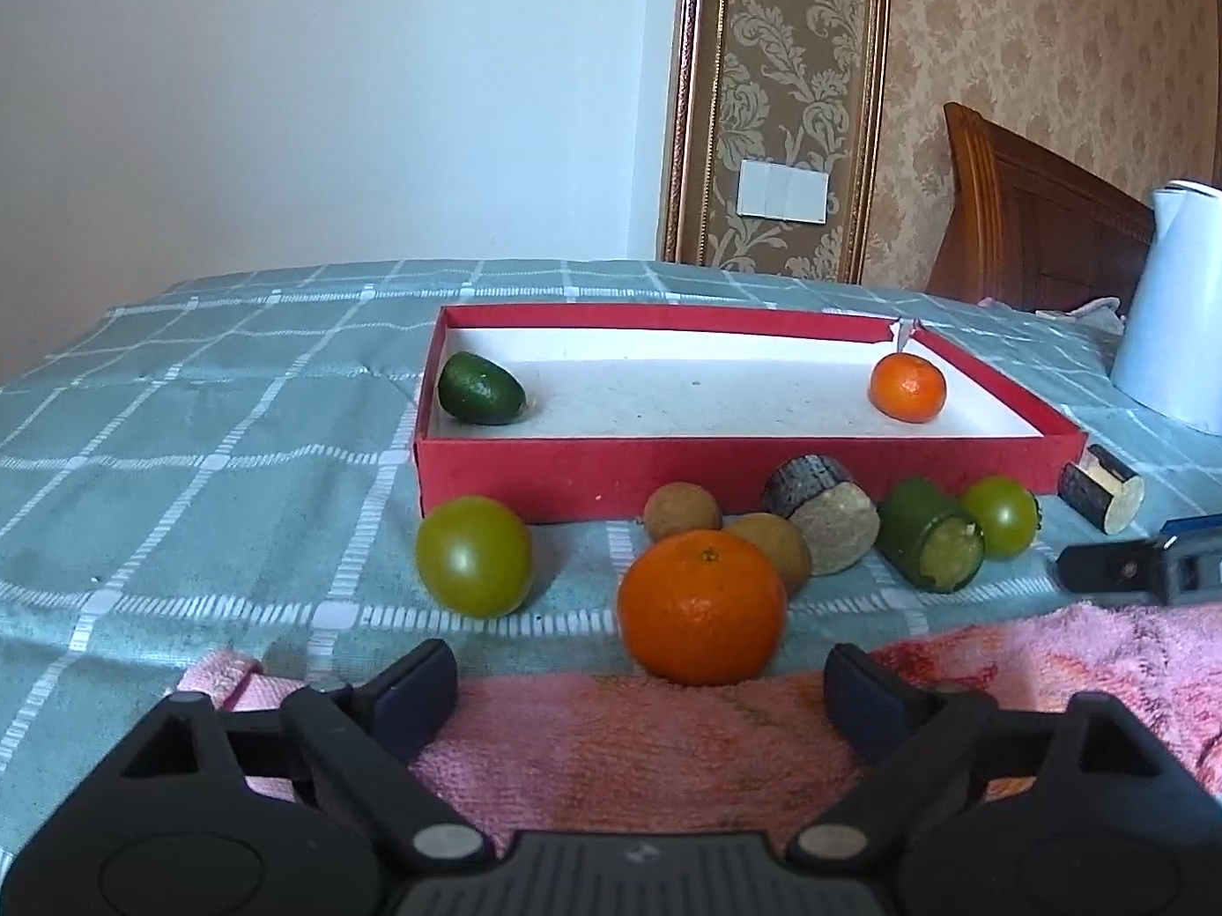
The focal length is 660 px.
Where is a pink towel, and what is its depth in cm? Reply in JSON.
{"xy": [660, 757], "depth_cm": 12.6}
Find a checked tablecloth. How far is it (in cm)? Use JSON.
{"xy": [175, 431], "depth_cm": 27.5}
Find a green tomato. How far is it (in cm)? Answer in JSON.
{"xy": [475, 557], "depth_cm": 17.1}
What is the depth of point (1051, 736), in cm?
7.9
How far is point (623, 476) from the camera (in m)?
0.23
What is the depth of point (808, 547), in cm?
21.2
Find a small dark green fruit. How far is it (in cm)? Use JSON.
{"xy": [481, 389], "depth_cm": 28.2}
